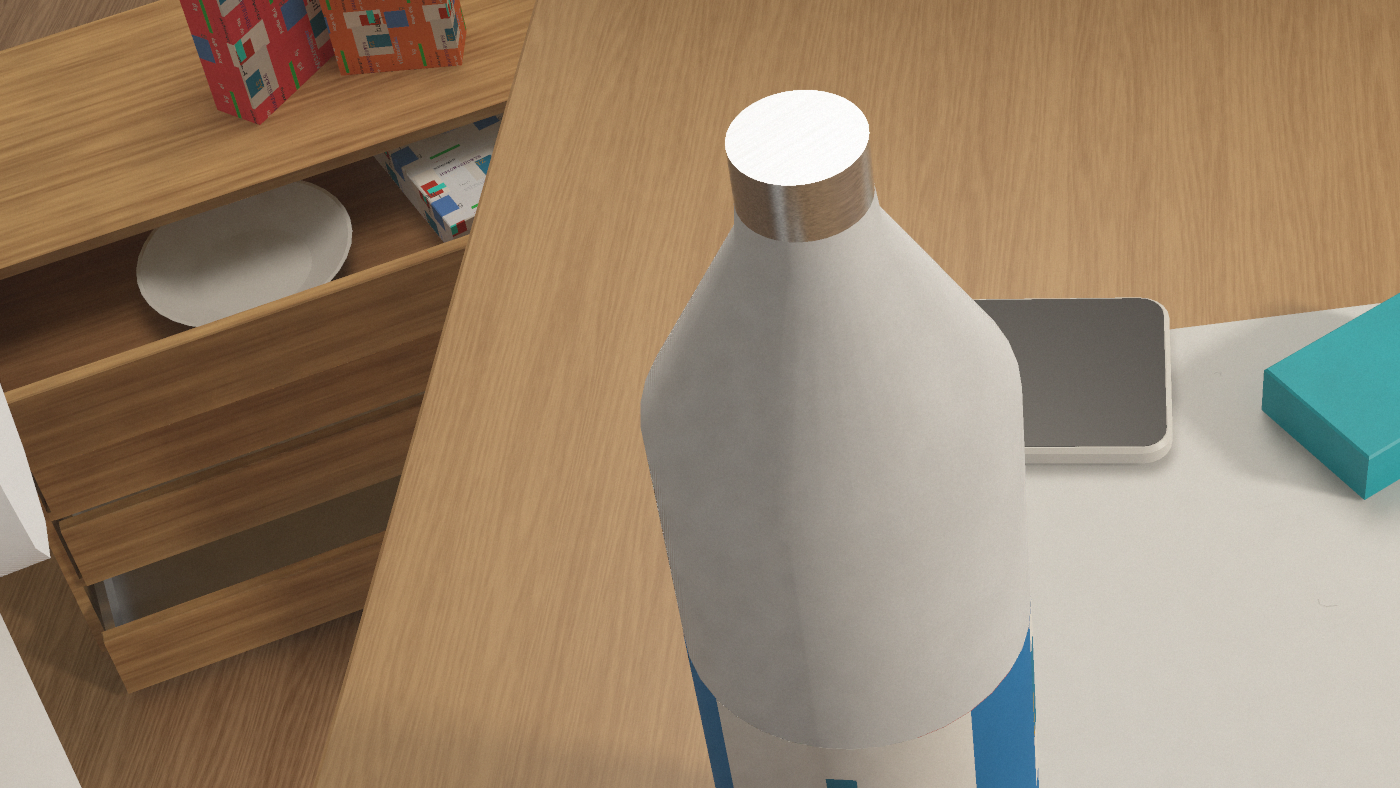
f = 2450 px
the bottle at (842, 485) or point (796, 27) nearer camera: the bottle at (842, 485)
camera depth of point (228, 703): 1954 mm
distant one of point (1029, 417), point (237, 721): point (237, 721)
line length the bottle at (842, 485) to point (796, 27): 532 mm
camera range to point (1111, 427): 846 mm
camera depth of point (1145, 296): 899 mm
